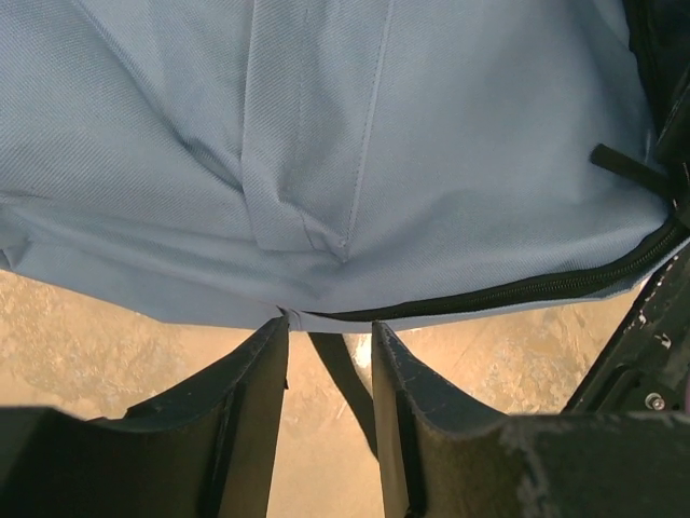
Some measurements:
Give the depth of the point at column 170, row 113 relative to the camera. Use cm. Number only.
18.3
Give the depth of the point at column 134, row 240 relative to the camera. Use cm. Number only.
20.5
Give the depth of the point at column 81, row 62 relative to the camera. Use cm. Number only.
17.4
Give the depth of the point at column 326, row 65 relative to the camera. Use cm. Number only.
19.0
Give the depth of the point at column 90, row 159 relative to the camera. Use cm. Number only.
17.4
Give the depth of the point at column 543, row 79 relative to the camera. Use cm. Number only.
21.9
